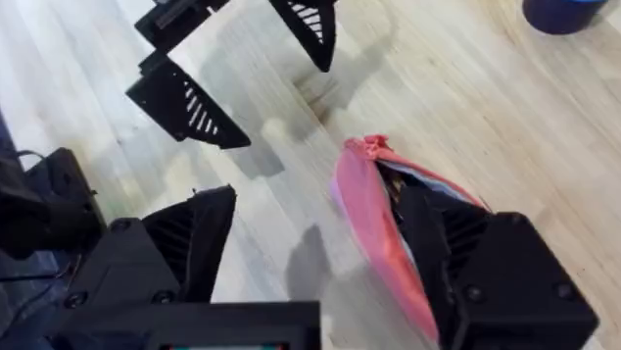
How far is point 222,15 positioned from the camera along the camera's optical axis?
1.571ft

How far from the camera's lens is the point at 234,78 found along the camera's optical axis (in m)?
0.456

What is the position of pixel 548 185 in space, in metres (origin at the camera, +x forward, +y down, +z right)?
(0.363, 0.011, 0.242)

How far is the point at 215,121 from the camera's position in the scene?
297 mm

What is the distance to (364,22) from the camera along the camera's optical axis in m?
0.438

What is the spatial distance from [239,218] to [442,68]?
0.953ft

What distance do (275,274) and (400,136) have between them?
8.10 inches

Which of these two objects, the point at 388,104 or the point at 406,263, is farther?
the point at 388,104

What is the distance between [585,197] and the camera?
1.164 ft

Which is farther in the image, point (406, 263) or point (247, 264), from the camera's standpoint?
point (247, 264)

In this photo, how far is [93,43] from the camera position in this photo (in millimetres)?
510

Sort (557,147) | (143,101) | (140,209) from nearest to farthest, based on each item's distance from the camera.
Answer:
(143,101)
(557,147)
(140,209)

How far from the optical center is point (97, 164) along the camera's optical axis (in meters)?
0.469

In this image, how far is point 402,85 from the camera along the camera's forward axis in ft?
1.354

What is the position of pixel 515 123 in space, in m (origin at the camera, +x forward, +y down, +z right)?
(0.381, -0.056, 0.220)

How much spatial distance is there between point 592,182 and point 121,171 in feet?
1.749

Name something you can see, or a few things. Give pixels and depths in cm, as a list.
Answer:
- bag (378,233): 30.7 cm

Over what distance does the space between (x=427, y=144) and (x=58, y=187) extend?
455mm
